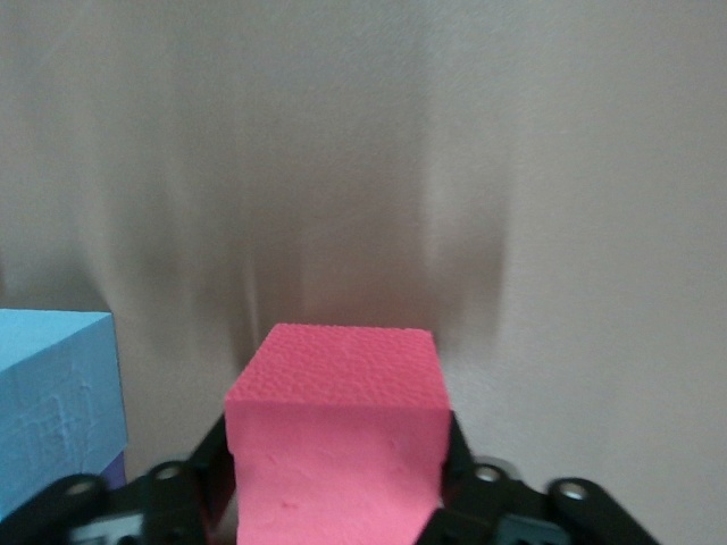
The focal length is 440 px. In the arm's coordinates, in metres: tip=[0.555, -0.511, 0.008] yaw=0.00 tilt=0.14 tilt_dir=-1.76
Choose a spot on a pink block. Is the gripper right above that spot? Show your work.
Pink block: at (336, 411)
Going straight down, the gripper lands at: (339, 443)
Offset right in the image ≈ 0.004 m
Offset up in the image ≈ 0.036 m
Image right, in the arm's axes = (cos(yaw), sin(yaw)) = (cos(0.00), sin(0.00)) = (1.000, 0.000)
Image up, in the arm's axes = (-sin(yaw), cos(yaw)) = (0.000, 1.000)
Move = offset right * image right + offset up * image up = 0.004 * (1.000, 0.000) + 0.036 * (0.000, 1.000) = (0.004, 0.036) m
New position = tip + move = (0.555, -0.511) + (0.004, 0.036) = (0.559, -0.475) m
Distance to move = sqrt(0.004^2 + 0.036^2) = 0.036 m
Lined up (within 0.02 m)? 0.036 >= 0.02, so no
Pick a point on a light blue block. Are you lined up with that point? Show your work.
Light blue block: at (61, 405)
Going straight down, the gripper lands at: (339, 443)
Offset right in the image ≈ -0.091 m
Offset up in the image ≈ 0.024 m
Image right, in the arm's axes = (cos(yaw), sin(yaw)) = (cos(0.00), sin(0.00)) = (1.000, 0.000)
Image up, in the arm's axes = (-sin(yaw), cos(yaw)) = (0.000, 1.000)
Move = offset right * image right + offset up * image up = -0.091 * (1.000, 0.000) + 0.024 * (0.000, 1.000) = (-0.091, 0.024) m
New position = tip + move = (0.555, -0.511) + (-0.091, 0.024) = (0.464, -0.487) m
Distance to move = sqrt((-0.091)^2 + 0.024^2) = 0.094 m
Lined up (within 0.02 m)? 0.094 >= 0.02, so no
